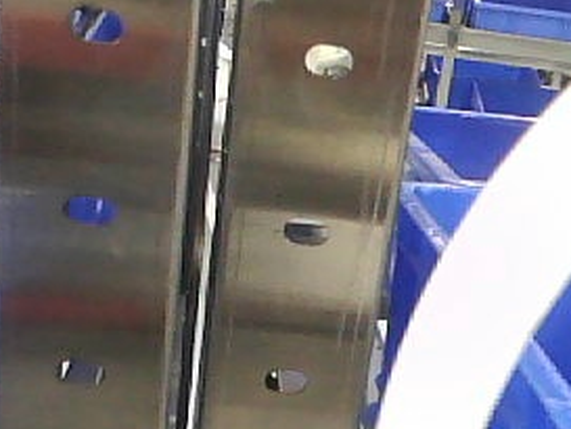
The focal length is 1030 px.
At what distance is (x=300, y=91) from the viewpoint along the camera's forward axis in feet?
0.878

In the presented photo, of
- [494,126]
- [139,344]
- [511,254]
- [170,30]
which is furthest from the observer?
[494,126]

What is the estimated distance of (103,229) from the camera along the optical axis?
27.4 centimetres

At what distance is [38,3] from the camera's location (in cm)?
25.2

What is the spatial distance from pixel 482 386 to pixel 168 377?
0.665 feet

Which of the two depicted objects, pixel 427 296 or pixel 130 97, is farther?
pixel 130 97

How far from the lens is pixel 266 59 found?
0.868 ft

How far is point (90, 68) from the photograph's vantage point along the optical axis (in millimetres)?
258

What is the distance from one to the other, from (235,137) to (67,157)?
4.2 centimetres

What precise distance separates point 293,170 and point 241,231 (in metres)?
0.023

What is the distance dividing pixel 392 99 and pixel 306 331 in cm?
7.2

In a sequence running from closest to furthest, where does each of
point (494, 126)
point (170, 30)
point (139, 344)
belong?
1. point (170, 30)
2. point (139, 344)
3. point (494, 126)

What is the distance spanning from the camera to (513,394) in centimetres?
34.9

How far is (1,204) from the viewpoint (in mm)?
271

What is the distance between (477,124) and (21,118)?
0.900 metres

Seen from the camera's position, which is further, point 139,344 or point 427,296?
point 139,344

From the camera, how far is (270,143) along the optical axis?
0.897 feet

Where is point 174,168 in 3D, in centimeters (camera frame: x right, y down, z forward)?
(-2.8, -1.2, 26.8)

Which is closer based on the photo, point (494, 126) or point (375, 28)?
point (375, 28)

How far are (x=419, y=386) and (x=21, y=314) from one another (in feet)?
0.653

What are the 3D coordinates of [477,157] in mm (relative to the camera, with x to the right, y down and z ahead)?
(212, -62, 1125)

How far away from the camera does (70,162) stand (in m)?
0.267

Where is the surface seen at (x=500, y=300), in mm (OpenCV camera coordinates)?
(21, 8, 99)
